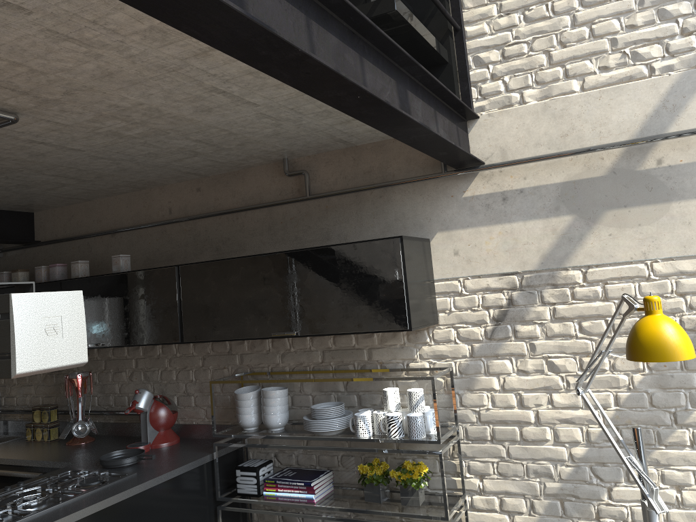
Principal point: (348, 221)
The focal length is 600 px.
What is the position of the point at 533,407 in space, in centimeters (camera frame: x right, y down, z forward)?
(85, 85, 275)

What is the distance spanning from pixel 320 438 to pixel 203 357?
105 centimetres

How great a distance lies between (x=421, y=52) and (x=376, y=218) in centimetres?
88

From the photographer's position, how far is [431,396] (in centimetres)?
293

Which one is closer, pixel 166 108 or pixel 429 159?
pixel 166 108

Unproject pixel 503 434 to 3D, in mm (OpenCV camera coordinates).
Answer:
(723, 986, 2787)

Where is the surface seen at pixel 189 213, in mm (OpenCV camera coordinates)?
(-980, -50, 3713)

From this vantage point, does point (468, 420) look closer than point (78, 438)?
Yes

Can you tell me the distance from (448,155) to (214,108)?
101cm

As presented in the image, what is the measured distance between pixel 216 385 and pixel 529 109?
2320 mm

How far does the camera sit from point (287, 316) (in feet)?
9.54

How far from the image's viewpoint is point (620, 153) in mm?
2644

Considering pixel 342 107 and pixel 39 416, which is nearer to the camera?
pixel 342 107

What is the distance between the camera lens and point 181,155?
311 centimetres

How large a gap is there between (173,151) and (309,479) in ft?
5.79

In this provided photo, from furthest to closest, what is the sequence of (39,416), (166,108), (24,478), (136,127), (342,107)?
(39,416), (24,478), (136,127), (166,108), (342,107)

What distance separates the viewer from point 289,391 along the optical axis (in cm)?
329

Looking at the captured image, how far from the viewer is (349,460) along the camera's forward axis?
10.2 feet

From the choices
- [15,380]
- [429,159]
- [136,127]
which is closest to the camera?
[136,127]

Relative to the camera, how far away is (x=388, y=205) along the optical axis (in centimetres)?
312

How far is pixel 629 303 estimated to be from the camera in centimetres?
204

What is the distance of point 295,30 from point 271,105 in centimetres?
95

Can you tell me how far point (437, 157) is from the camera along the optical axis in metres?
2.65
